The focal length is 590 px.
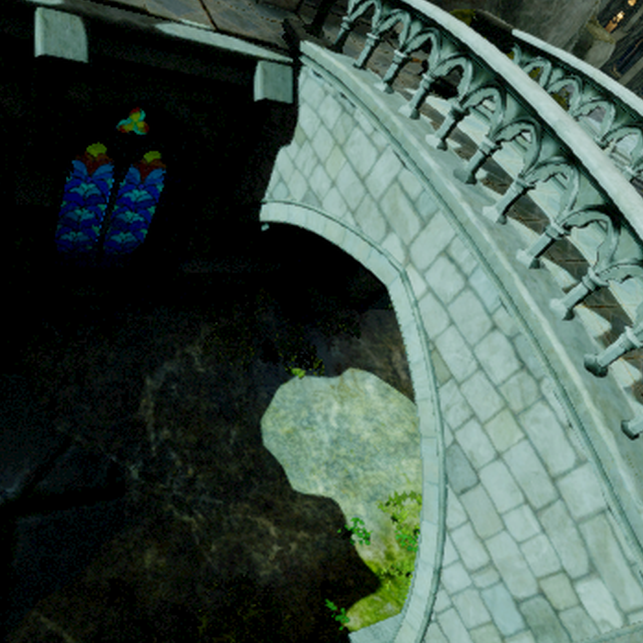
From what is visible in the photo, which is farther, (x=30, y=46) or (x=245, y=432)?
(x=245, y=432)

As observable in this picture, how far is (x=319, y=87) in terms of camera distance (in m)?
9.20

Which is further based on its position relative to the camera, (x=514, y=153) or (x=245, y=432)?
(x=245, y=432)

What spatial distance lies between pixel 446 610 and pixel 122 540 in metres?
5.49

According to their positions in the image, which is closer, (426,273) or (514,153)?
(426,273)

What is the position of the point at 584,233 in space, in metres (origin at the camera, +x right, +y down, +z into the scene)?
(3.68, -1.23, 8.88)

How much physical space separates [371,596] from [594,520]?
571 cm

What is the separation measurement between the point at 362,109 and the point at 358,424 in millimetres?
7531

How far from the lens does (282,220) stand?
10037mm

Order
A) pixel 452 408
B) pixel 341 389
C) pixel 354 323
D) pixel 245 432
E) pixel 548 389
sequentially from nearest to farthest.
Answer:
pixel 548 389 < pixel 452 408 < pixel 245 432 < pixel 341 389 < pixel 354 323

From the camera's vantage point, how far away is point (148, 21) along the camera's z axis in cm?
803

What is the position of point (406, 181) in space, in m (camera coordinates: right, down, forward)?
(1.04, -1.78, 7.81)

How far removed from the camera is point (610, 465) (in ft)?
18.5

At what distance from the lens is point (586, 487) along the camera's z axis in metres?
6.00

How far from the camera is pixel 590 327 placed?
7233 millimetres

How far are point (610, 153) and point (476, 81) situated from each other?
2991 cm

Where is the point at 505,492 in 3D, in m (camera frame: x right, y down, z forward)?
(2.00, 1.92, 6.72)

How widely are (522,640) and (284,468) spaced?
6.18 metres

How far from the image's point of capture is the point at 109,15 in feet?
25.0

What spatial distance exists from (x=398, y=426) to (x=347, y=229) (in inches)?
261

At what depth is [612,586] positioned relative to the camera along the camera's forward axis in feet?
19.1

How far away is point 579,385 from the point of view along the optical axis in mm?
5893

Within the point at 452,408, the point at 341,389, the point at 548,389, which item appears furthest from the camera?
the point at 341,389
